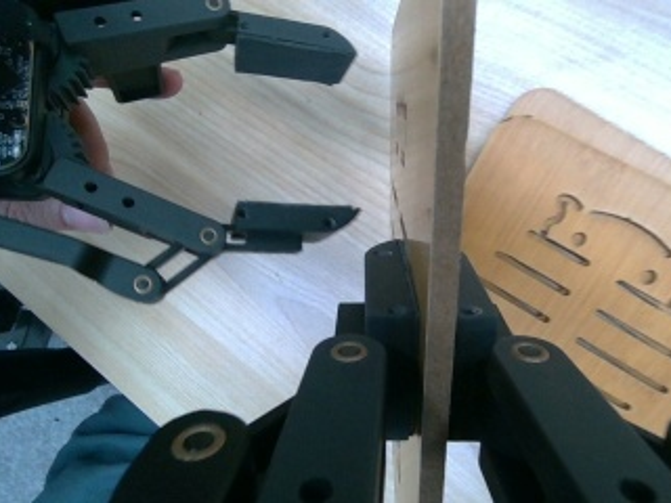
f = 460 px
the point at column 120, row 470 distance from lens: 31 centimetres
the point at column 579, row 338 z distance from camera: 19 centimetres
the point at column 223, row 32 distance to camera: 15 centimetres
greater camera distance (the point at column 642, row 122, the point at column 74, row 86): The point at column 642, row 122
the point at column 514, row 59 range from camera: 19 centimetres
camera range to the point at column 172, row 133: 27 centimetres
